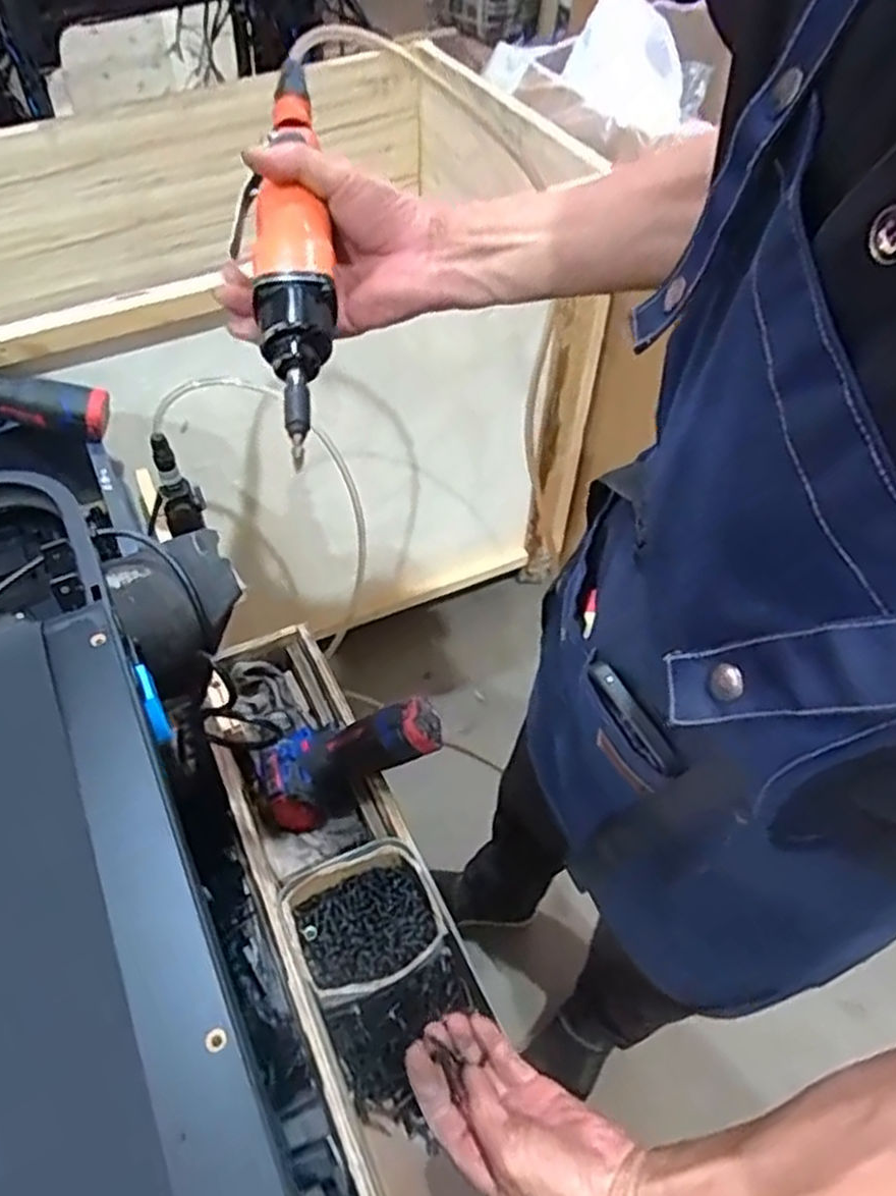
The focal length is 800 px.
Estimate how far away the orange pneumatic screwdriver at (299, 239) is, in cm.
48.4
